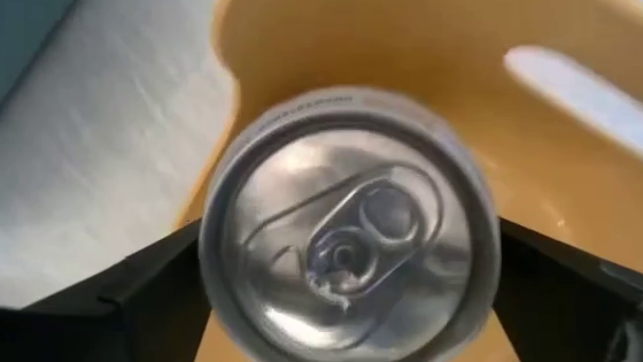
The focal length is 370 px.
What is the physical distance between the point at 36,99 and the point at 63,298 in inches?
8.04

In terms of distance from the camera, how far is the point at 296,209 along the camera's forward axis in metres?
0.074

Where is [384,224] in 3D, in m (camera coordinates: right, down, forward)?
(0.012, 0.008, 0.072)

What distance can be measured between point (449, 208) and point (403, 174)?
0.011 m

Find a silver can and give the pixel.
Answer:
(347, 235)

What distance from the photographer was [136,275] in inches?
2.73

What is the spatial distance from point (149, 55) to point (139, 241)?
106 mm

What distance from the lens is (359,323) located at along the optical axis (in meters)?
0.075

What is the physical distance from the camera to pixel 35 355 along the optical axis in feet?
0.144

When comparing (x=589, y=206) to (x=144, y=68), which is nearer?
(x=589, y=206)

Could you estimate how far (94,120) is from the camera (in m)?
0.209

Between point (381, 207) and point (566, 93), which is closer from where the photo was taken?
point (381, 207)

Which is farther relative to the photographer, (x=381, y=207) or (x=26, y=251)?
(x=26, y=251)

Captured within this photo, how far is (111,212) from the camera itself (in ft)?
0.704

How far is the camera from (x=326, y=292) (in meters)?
0.074

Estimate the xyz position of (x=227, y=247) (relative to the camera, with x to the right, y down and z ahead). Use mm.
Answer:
(-19, 14, 76)

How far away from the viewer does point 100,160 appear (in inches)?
8.34

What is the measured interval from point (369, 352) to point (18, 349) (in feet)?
0.189
